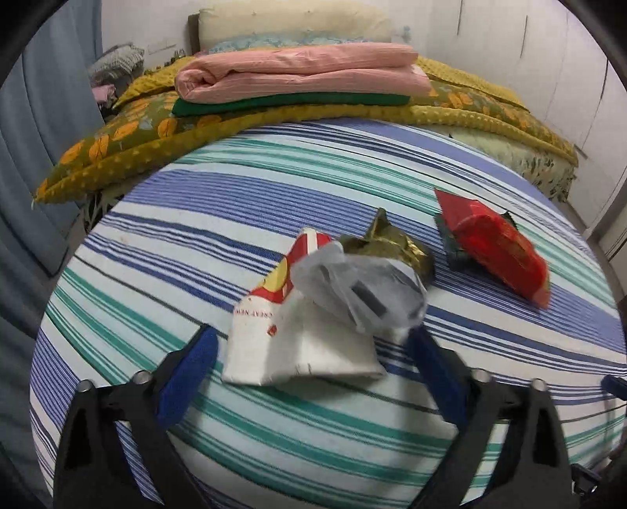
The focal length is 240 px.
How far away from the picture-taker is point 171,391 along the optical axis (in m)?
0.063

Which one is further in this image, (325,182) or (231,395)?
(325,182)

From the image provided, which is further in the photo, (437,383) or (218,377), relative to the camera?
(218,377)

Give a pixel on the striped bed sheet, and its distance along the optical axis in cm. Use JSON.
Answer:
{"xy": [195, 219], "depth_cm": 16.3}

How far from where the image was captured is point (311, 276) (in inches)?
2.95

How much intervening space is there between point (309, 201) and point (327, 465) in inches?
6.58

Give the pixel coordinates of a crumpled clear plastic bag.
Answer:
[361, 289]

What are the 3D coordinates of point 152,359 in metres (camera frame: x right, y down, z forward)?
(-0.088, 0.053, 0.102)

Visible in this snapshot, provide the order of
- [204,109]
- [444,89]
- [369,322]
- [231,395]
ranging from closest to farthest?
[369,322] < [231,395] < [204,109] < [444,89]

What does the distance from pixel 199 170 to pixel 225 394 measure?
7.81 inches

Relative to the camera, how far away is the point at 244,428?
0.087 metres

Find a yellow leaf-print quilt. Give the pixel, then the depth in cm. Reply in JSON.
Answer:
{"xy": [129, 141], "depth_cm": 19.4}

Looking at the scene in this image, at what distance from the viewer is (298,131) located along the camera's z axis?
0.248 meters

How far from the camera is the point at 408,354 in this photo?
110 millimetres

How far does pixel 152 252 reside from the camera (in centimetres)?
14.4

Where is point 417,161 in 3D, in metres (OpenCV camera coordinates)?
(0.112, -0.108, 0.223)

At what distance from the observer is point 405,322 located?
7.4 centimetres

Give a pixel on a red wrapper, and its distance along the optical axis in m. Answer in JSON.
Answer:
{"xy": [489, 243], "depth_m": 0.114}

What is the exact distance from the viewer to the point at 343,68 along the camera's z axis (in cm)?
21.8

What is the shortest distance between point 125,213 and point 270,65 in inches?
8.51

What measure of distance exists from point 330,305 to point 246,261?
0.080 metres
